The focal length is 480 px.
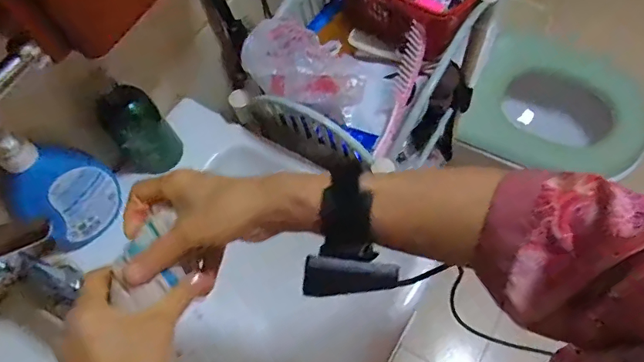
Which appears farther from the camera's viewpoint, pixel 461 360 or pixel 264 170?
pixel 461 360

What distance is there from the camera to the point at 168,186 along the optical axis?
0.38m

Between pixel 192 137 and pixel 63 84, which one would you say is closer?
pixel 63 84

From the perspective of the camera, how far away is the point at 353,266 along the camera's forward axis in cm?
34.9

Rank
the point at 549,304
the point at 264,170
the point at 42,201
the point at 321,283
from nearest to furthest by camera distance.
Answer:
the point at 549,304
the point at 321,283
the point at 42,201
the point at 264,170

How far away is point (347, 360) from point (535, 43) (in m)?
0.95

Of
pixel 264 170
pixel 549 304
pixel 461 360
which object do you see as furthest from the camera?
pixel 461 360

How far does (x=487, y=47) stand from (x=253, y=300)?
0.87 metres

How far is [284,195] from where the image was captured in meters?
0.35

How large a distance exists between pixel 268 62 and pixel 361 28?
195 millimetres

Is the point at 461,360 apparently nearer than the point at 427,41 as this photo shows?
No

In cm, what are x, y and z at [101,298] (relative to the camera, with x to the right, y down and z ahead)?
(-15.5, 8.3, 34.7)

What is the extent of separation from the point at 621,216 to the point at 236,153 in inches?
19.80

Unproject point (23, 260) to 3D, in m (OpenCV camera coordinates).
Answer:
(-0.311, 0.083, 0.519)

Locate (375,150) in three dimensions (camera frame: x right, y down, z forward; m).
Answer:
(0.073, -0.042, 0.648)

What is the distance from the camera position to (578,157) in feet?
4.05

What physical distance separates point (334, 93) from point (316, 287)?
0.32 metres

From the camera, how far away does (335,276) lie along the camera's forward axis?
0.35m

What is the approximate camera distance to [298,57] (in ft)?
1.90

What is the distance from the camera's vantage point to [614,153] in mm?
1204

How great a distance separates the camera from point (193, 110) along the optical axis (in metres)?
0.73

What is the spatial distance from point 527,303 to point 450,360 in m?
1.05

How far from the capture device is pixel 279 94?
614 millimetres
